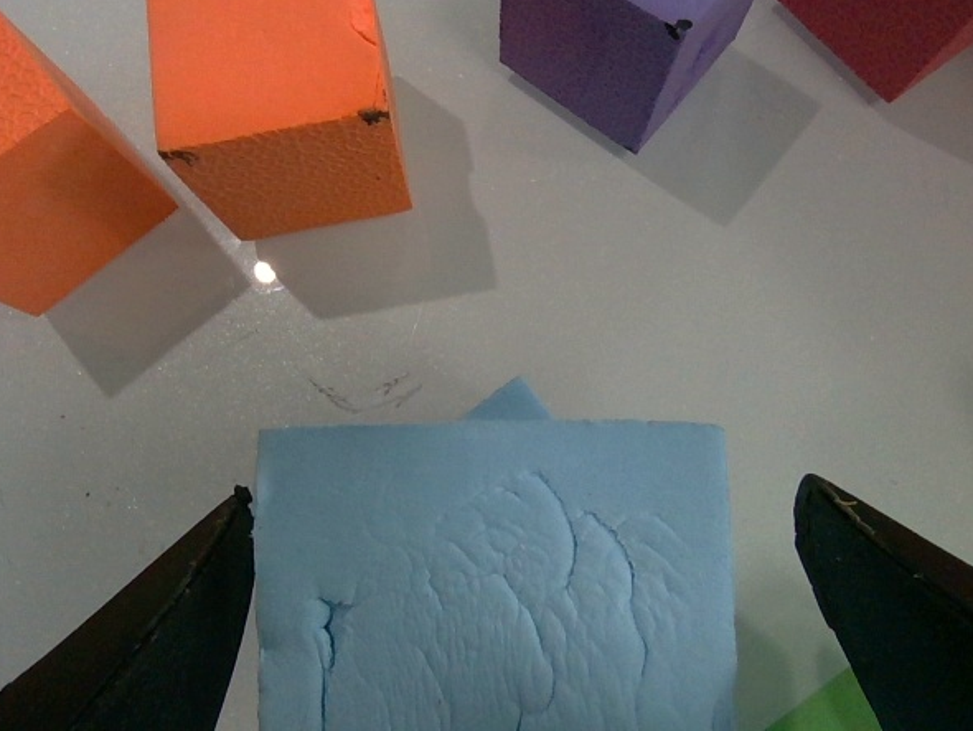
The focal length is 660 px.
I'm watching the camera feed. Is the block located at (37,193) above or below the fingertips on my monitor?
above
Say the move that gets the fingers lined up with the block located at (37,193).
left 121 mm / up 16 mm
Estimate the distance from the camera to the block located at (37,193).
177 mm
